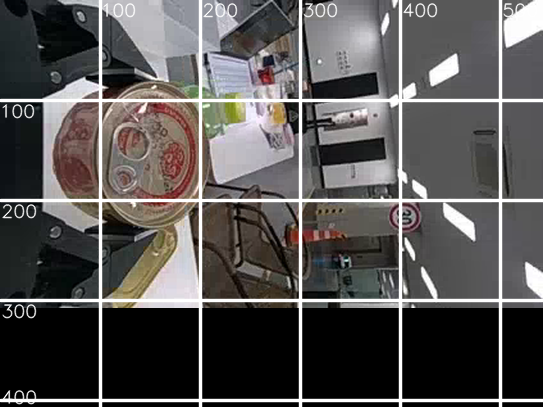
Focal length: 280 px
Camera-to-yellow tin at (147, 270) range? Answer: The distance between the lens and the yellow tin at (147, 270) is 0.27 metres.
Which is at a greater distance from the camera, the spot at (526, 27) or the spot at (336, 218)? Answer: Between the spot at (526, 27) and the spot at (336, 218), the greater distance from the camera belongs to the spot at (336, 218).
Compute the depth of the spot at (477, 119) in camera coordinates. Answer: The photo places the spot at (477, 119) at a depth of 3.34 metres.
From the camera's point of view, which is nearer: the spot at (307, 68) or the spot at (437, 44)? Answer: Between the spot at (307, 68) and the spot at (437, 44), the one closer to the camera is the spot at (437, 44).
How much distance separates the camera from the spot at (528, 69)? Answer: The camera depth at the spot at (528, 69) is 2.46 metres.
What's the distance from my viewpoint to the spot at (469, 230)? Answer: The spot at (469, 230) appears at a camera distance of 3.76 metres.
